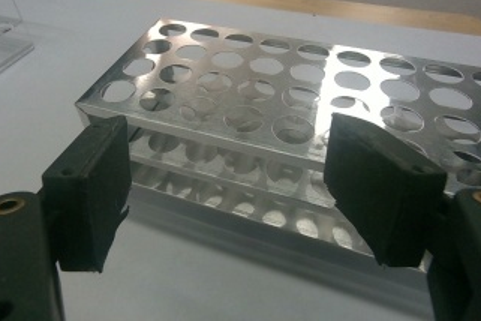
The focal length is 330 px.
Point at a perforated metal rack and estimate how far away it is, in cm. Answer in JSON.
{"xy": [230, 93], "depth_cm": 16.9}
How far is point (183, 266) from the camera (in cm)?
18.1
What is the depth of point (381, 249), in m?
0.08
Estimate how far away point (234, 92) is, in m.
0.17
